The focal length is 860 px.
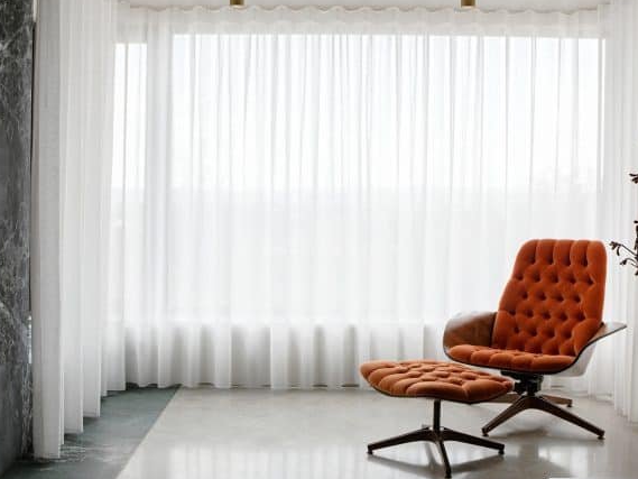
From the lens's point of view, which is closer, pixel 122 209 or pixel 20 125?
pixel 20 125

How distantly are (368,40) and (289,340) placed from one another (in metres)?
2.12

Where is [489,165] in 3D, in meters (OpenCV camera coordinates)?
(1.17, -0.51, 5.89)

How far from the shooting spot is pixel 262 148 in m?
5.86

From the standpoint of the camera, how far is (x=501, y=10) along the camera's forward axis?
229 inches

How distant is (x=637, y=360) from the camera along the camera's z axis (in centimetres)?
504

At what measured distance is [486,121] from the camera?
5.88m

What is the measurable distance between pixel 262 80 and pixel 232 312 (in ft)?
5.24

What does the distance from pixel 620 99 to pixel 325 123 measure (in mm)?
1926

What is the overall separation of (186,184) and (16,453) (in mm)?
2289

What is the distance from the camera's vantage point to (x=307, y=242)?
231 inches

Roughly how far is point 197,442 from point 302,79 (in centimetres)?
258

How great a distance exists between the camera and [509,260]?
5874 millimetres

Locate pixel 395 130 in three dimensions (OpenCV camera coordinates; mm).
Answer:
(520, -742, 5849)

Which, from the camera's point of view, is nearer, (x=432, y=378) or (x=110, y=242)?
(x=432, y=378)

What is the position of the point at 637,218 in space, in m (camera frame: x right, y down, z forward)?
(1.93, -0.13, 5.18)

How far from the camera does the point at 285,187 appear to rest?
230 inches

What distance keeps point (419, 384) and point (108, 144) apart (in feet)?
8.79

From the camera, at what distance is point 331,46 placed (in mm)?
5838

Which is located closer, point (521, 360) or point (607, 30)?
point (521, 360)

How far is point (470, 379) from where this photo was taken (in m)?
4.19
